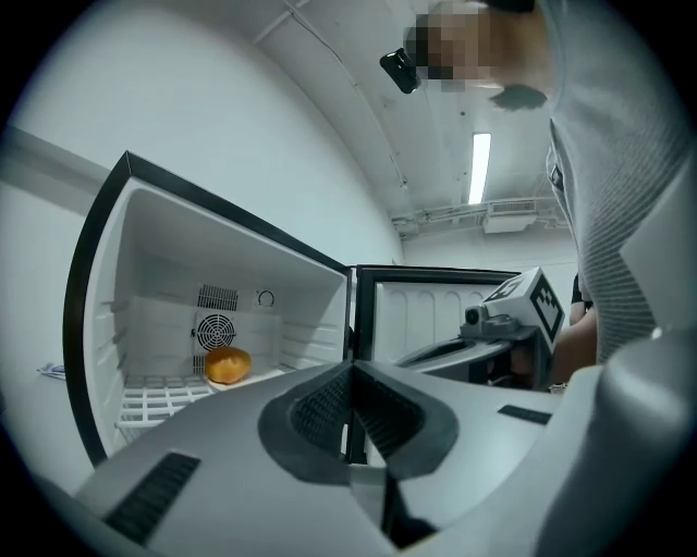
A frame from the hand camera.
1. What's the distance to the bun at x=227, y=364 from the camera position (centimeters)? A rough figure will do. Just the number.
22
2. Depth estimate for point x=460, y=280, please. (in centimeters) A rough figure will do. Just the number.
32
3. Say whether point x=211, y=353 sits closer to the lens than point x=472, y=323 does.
No.
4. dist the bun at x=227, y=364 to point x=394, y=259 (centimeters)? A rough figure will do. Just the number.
287
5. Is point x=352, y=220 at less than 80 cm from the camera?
No.
